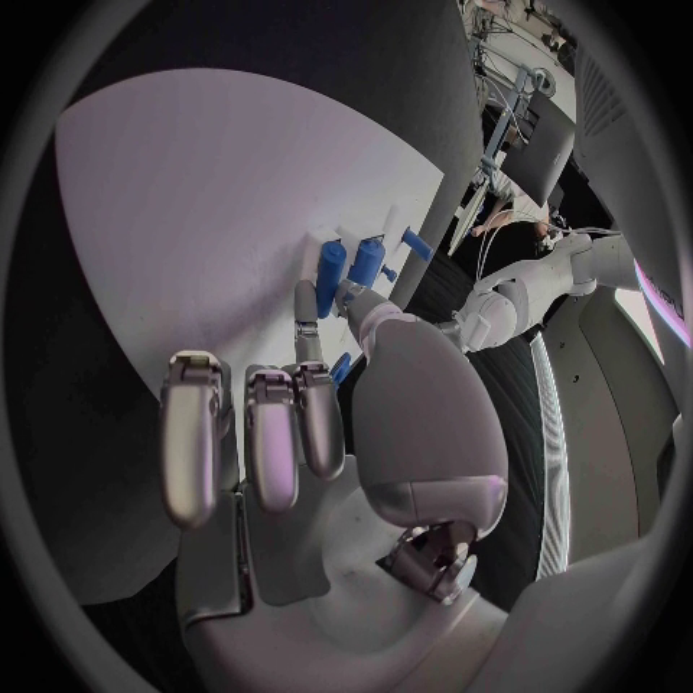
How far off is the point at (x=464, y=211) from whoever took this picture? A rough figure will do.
1193 millimetres

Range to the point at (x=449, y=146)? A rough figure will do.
211 millimetres

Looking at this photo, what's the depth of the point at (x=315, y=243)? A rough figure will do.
115 millimetres

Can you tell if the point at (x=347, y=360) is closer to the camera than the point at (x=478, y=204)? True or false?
true

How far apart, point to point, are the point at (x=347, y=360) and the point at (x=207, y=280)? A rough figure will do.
302 millimetres

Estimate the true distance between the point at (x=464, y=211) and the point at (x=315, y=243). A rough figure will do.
1646 millimetres

